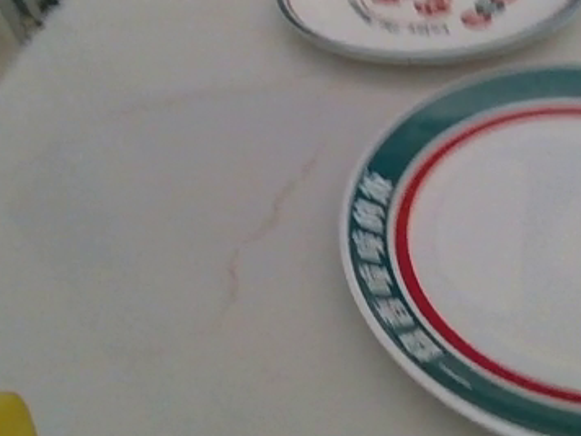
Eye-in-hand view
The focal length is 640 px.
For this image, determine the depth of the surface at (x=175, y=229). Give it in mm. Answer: Its depth is about 281 mm.
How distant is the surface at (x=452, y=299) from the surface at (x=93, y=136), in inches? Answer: approx 8.2 in
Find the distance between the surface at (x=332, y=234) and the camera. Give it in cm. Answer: 26.2 cm.
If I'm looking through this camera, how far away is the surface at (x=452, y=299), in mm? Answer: Estimated at 222 mm.
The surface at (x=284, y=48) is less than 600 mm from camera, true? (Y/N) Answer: Y
